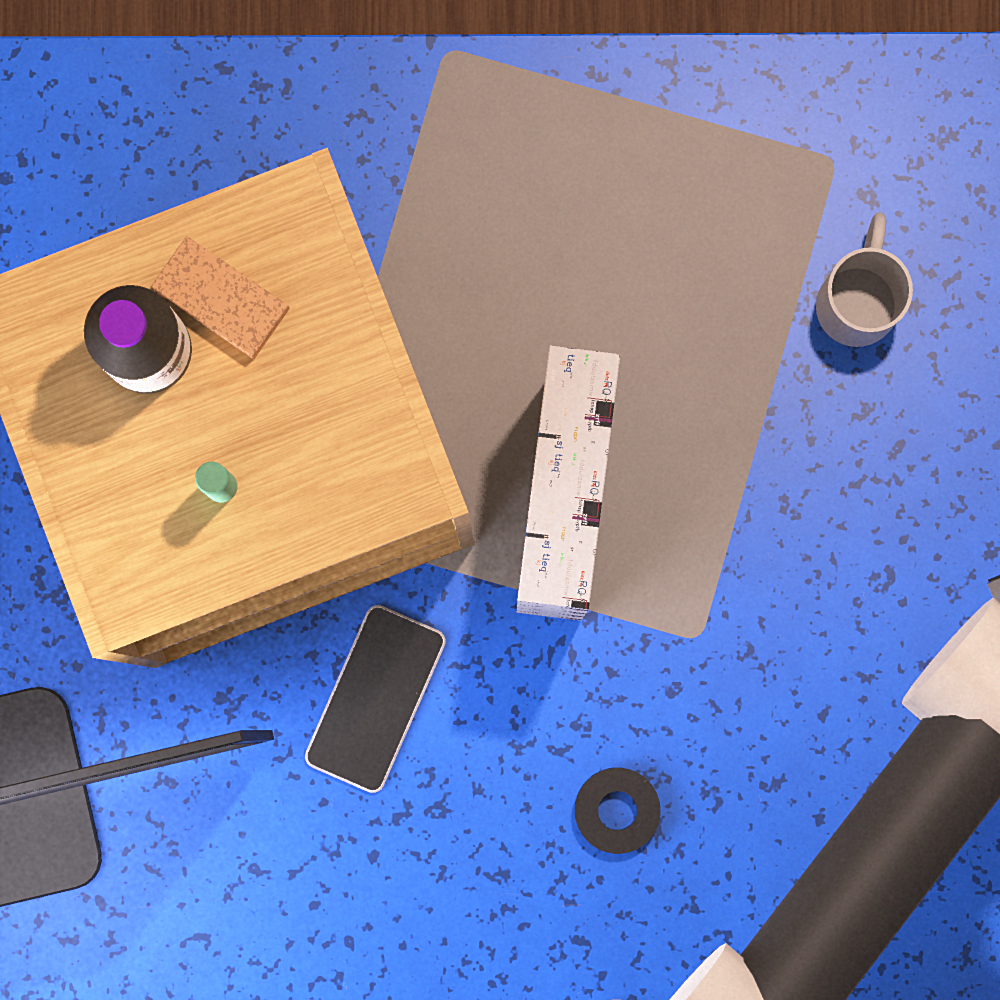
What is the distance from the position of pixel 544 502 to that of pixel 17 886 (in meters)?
0.59

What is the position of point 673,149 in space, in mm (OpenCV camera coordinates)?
(145, -293, 2966)

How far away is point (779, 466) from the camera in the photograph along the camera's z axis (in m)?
2.95

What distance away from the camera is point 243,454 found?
2.50m

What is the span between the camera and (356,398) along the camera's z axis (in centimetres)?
250.5

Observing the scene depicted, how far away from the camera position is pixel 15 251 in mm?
2962

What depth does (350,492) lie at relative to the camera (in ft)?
8.21

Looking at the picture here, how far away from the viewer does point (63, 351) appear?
2508mm

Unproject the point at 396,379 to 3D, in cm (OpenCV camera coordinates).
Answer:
(-7.3, -8.5, 250.6)

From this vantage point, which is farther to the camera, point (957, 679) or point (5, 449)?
point (5, 449)

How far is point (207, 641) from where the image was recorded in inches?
115.30

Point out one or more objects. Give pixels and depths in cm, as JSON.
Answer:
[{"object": "phone", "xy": [375, 699], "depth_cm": 292.9}, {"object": "cylinder", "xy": [216, 481], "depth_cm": 241.3}]

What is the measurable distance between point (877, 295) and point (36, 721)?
78.1 cm

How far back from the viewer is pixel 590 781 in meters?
2.91

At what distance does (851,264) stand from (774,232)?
0.257 feet

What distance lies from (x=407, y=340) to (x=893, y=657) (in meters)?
0.48

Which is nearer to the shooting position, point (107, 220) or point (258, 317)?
point (258, 317)

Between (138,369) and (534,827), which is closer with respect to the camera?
(138,369)
